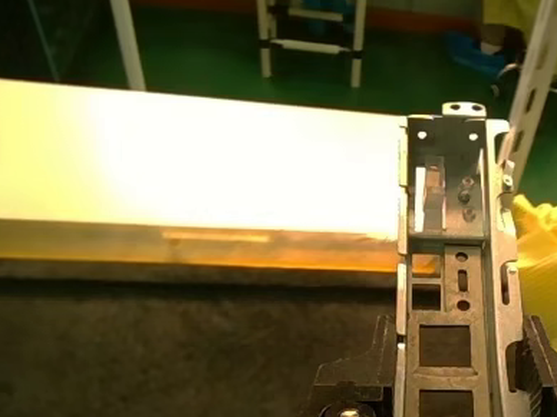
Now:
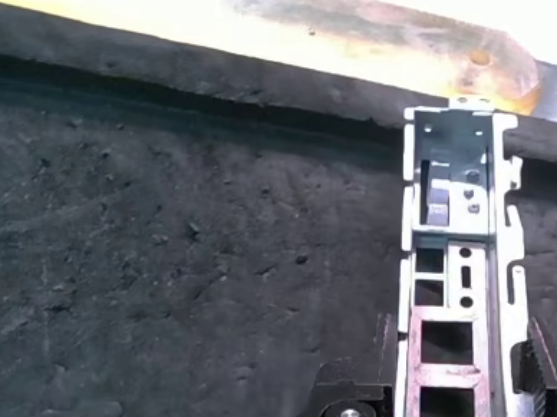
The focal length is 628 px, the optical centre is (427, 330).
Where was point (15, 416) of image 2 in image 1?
[235, 402]
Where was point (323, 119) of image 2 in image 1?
[329, 286]
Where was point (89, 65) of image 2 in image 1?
[239, 279]
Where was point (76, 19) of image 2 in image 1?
[230, 260]
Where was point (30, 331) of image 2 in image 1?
[235, 375]
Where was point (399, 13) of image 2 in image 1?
[359, 232]
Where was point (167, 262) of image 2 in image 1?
[276, 348]
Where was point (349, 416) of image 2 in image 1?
on the gripper
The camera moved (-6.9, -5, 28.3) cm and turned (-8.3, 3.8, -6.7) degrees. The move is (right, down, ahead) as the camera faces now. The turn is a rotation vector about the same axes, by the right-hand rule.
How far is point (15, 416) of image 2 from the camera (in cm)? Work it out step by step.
In image 1: (235, 402)
Lens distortion: too large to triangulate
Depth ~ 14.1 cm
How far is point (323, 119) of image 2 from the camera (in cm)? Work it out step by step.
In image 1: (329, 286)
Lens distortion: small
With the camera's turn undone = (329, 286) rotated by (8.3, -3.8, 6.7) degrees = (295, 178)
Disparity in y = 178 - 119 = 59 px
Pixels from centre = 178 - 330 = -152 px
Depth = (focal length * move down - pixels from centre * move ahead) / disparity = (628 * (-5) - (-152) * 28.3) / 59 = (-3140 - (-4301.6)) / 59 = 1161.6 / 59 = 19.7 cm
